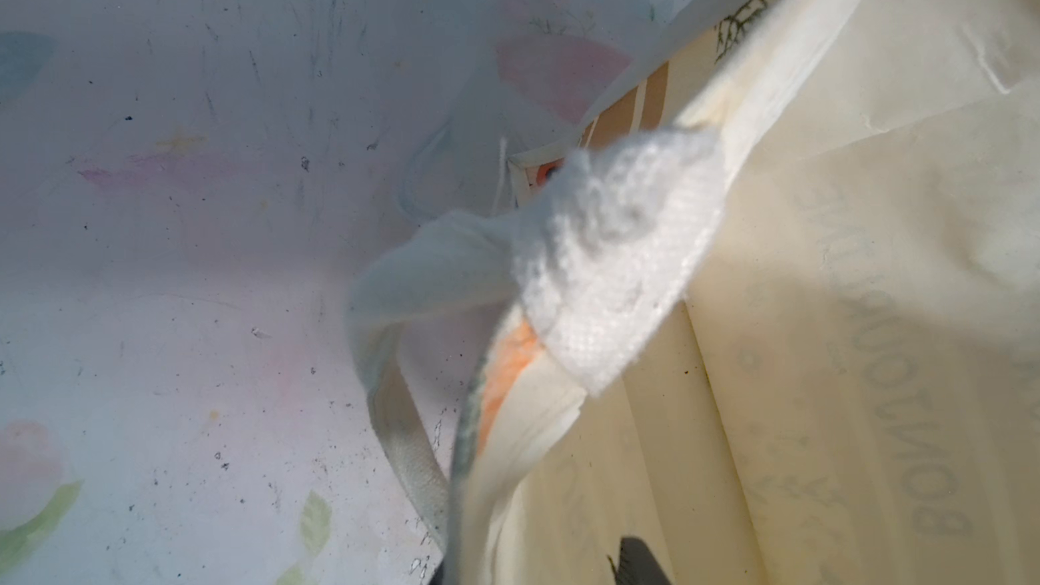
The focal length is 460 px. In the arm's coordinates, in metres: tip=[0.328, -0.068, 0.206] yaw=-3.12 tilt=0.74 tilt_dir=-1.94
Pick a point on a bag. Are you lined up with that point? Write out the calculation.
Bag: pixel (887, 432)
Where the gripper would land if lowered straight down: (439, 448)
Offset right in the image ≈ 0.215 m
Offset up in the image ≈ 0.010 m
Image right, in the arm's axes = (cos(yaw), sin(yaw)) = (cos(-3.12), sin(-3.12)) = (-1.000, -0.022)
Image up, in the arm's axes = (-sin(yaw), cos(yaw)) = (0.022, -1.000)
Move = offset right × image right + offset up × image up = 0.215 × (-1.000, -0.022) + 0.010 × (0.022, -1.000) = (-0.215, -0.015) m
Target = tip + move = (0.328, -0.068) + (-0.215, -0.015) = (0.113, -0.083) m
Length of the move = √((-0.215)² + (-0.015)²) = 0.216 m
Lined up (within 0.02 m)? 0.216 ≥ 0.02, so no
